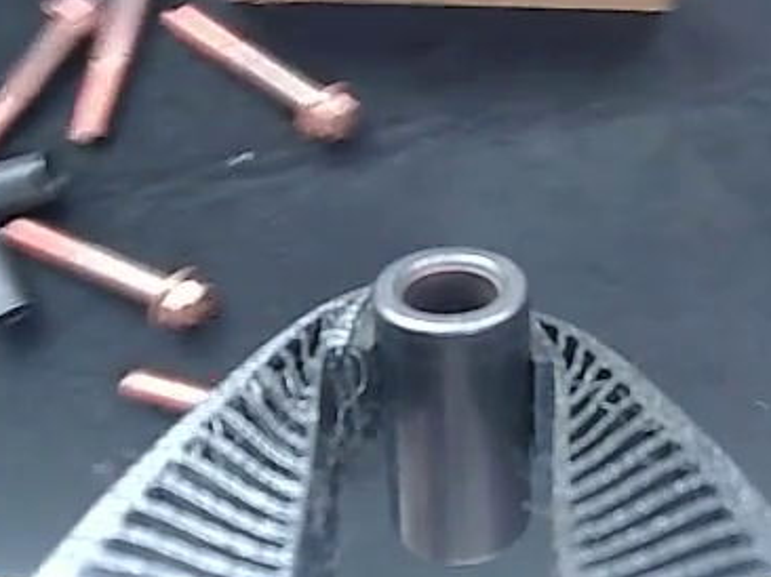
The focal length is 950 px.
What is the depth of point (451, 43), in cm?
32.7
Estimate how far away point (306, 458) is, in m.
0.100
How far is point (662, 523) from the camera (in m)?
0.092
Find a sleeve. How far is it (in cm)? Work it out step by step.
Pixel: (456, 407)
Opposite edges: (451, 249), (451, 563)
Apparent size = 563 - 249 = 314 px
Actual size ≈ 4.3 cm
Depth = focal length × actual size / apparent size = 950 × 4.3 / 314 = 13.0 cm
